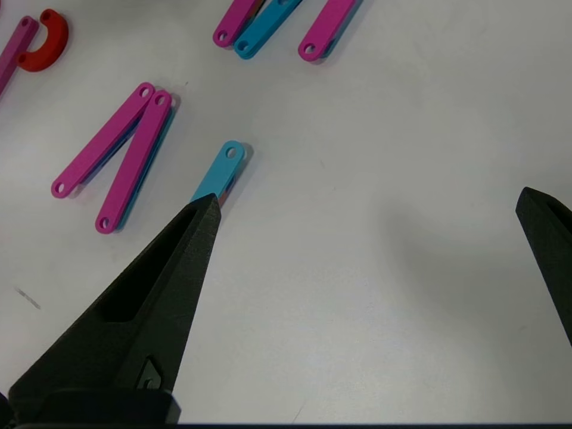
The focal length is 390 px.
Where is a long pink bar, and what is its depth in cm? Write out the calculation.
Pixel: (86, 161)
Opposite edges: (54, 197), (153, 86)
Size in the image = sqrt((153 - 54)^2 + (197 - 86)^2) = 149 px
Actual size: about 13.0 cm
Distance from the camera = focal length * actual size / size in the image = 390 * 13.0 / 149 = 34.0 cm
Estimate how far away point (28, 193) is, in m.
0.359
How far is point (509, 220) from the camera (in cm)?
24.6
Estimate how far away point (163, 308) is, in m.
0.085
